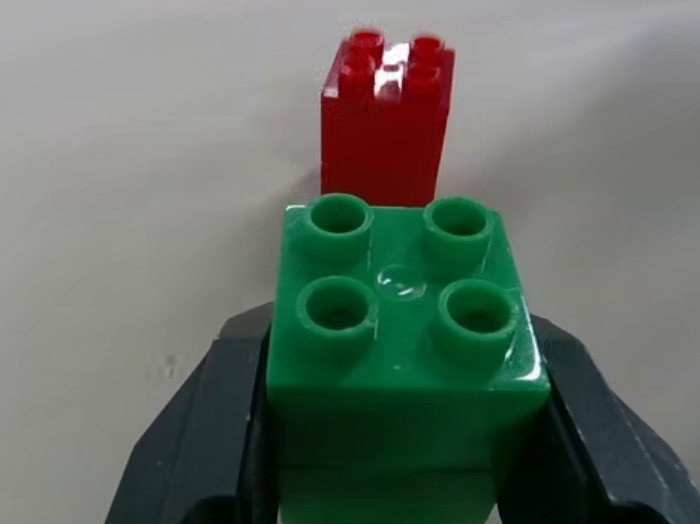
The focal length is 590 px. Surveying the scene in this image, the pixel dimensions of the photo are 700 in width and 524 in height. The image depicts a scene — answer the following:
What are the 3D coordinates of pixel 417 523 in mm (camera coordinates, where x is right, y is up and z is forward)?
(9, -36, 80)

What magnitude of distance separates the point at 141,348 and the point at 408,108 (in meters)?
0.09

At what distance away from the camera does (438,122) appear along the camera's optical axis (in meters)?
0.15

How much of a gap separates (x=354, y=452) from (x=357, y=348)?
0.051ft

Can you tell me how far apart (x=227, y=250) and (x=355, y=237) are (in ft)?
0.29

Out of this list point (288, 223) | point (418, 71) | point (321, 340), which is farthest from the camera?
point (418, 71)

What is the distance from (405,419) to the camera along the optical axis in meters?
0.07

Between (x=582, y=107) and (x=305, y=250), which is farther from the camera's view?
(x=582, y=107)

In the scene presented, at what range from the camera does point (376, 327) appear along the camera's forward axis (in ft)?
0.23

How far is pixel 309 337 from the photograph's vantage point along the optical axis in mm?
66

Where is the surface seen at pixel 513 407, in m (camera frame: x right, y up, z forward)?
(0.019, -0.017, 0.068)

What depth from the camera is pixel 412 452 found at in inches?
2.86

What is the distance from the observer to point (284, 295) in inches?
3.02

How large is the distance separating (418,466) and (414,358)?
0.02 meters

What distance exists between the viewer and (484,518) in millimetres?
81

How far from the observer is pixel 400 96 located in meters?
0.15

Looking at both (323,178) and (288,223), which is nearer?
(288,223)

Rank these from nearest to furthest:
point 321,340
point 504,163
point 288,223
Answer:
point 321,340 < point 288,223 < point 504,163

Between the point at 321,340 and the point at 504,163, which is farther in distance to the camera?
the point at 504,163

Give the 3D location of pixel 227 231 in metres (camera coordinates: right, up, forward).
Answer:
(-0.034, 0.008, 0.164)

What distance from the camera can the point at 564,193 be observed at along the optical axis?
0.582ft

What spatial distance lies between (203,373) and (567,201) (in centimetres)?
13.6

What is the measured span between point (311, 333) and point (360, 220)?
22 mm
